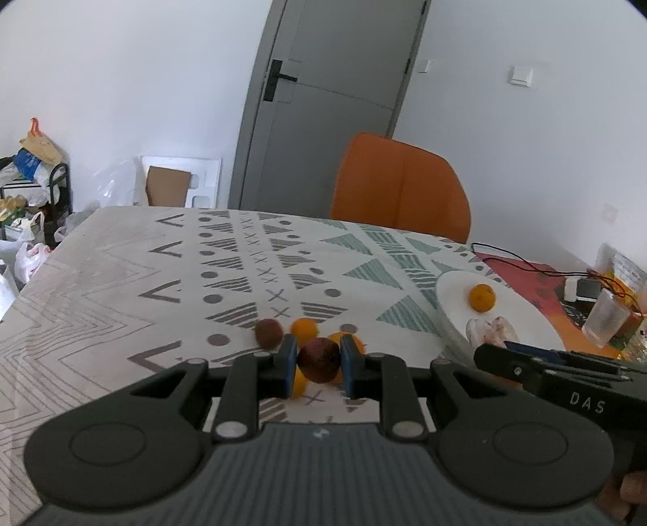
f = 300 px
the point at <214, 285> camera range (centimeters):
29
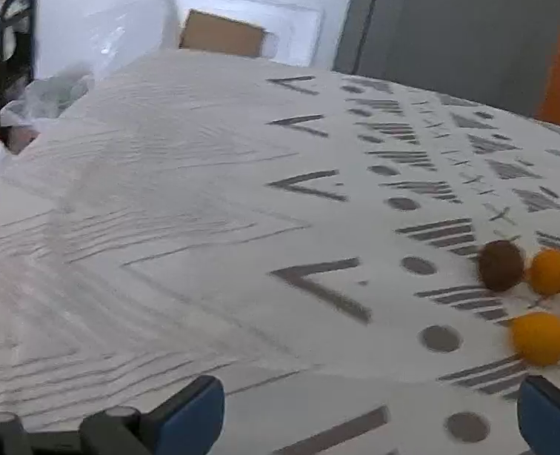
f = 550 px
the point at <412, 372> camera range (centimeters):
21
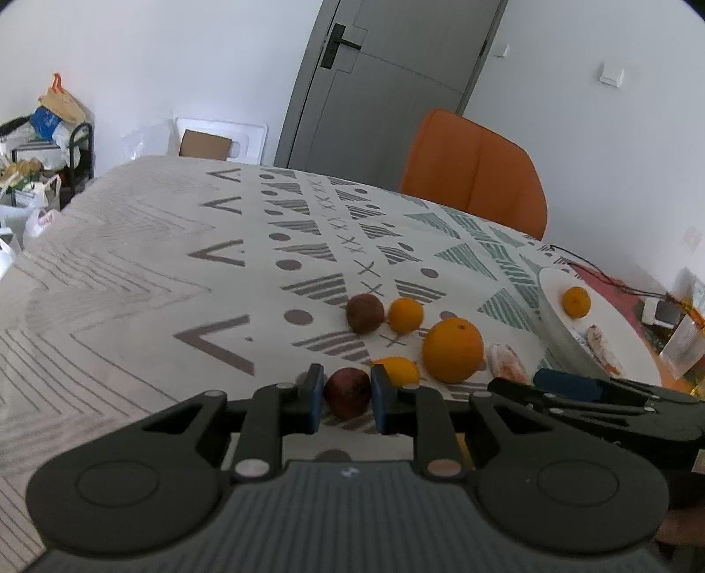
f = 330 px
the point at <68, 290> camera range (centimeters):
15
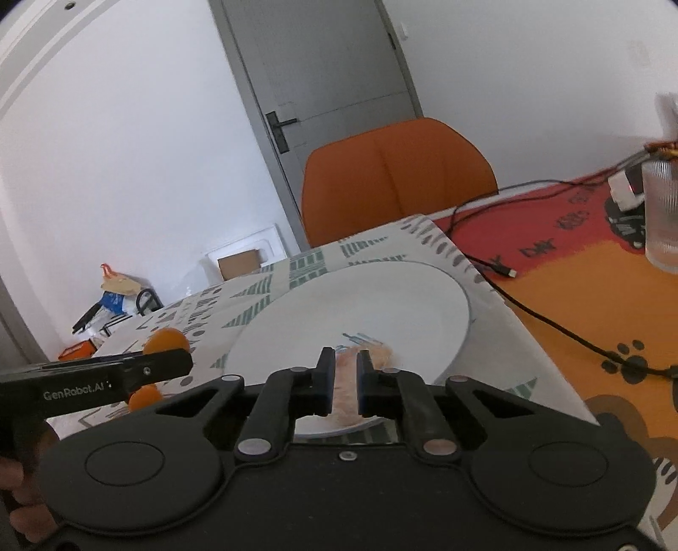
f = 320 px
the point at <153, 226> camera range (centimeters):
159
